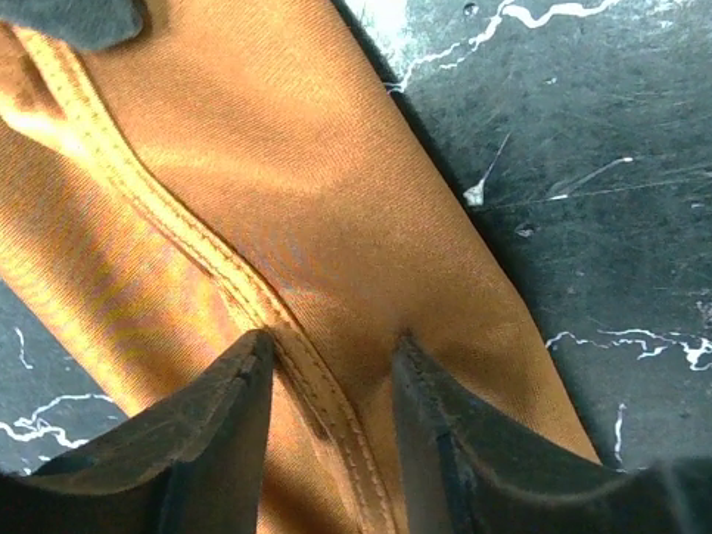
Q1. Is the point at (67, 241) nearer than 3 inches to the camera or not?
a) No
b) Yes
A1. a

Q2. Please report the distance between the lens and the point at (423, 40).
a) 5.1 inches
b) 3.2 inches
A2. a

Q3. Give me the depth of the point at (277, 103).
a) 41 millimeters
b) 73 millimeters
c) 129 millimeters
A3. c

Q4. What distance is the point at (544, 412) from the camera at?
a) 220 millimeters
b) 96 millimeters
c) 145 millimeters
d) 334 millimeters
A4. c

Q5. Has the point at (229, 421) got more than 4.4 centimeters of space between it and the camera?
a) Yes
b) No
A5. a

